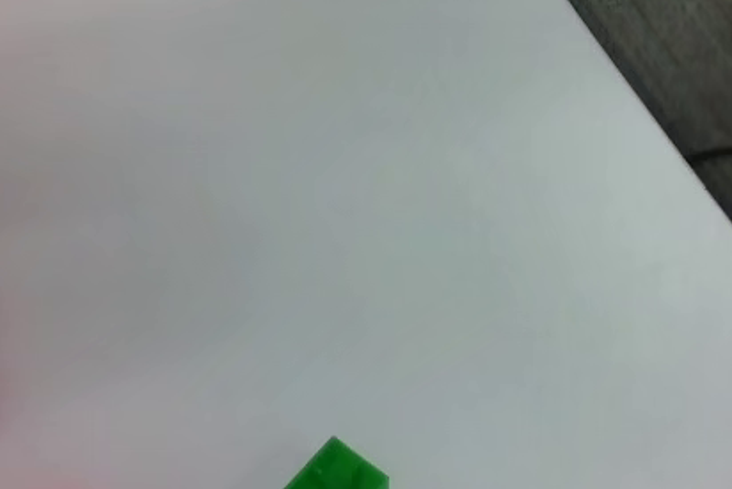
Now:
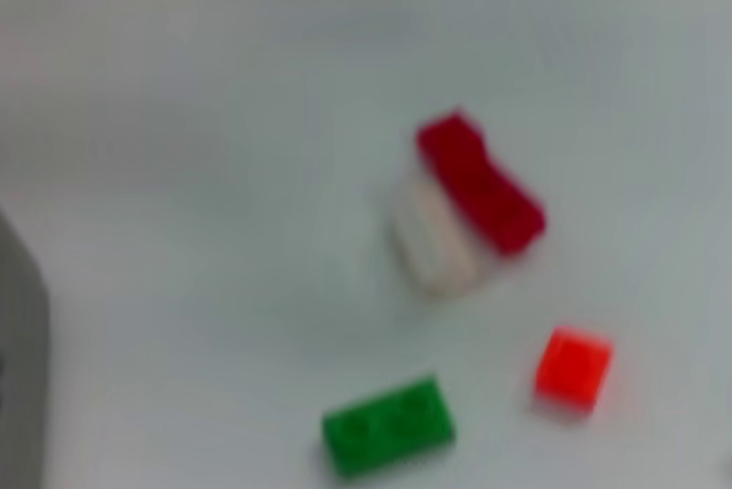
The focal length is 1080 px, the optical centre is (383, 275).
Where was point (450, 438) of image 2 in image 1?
out of view
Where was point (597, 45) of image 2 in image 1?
[27, 156]
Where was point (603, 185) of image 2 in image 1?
[50, 315]
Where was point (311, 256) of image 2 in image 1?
out of view
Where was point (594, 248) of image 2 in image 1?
[47, 391]
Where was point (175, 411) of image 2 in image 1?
out of view
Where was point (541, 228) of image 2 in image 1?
out of view
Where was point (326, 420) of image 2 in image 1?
out of view
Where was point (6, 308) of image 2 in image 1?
out of view
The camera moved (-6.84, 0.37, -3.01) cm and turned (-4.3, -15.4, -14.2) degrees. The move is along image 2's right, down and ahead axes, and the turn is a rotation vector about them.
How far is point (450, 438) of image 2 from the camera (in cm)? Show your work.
In image 1: out of view, so can't triangulate
Estimated depth ≈ 26.9 cm
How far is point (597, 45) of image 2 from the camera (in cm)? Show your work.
In image 1: (27, 156)
Lens distortion: small
With the camera's turn undone = (27, 156) rotated by (4.3, 15.4, 14.2) degrees = (372, 35)
Shift in x = 372 − 597 = -225 px
Pixels from centre = 372 − 383 = -11 px
Depth = (focal length × move right − pixels from centre × move ahead) ÷ shift = (1080 × (-6.84) − (-11) × (-3.01)) ÷ (-225) = (-7387.2 − 33.11) ÷ (-225) = -7420.31 ÷ (-225) = 33.0 cm
